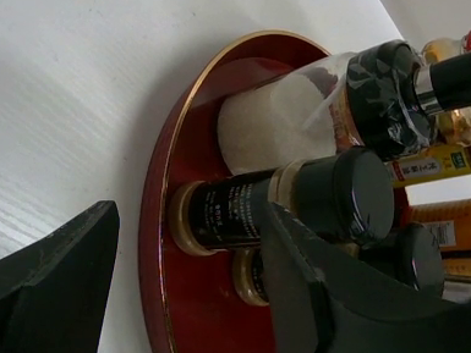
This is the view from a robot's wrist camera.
The small jar at pixel (340, 194) lies to the gripper's right.
Measured at the fingertips, my distance to the spice jar at pixel (376, 100) is 4.6 in.
To line the gripper up with the round red tray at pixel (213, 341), it needs to move 0.4 in to the right.
Depth-wise, along the approach, the small jar at pixel (340, 194) lies in front of the fingers by 0.8 in.
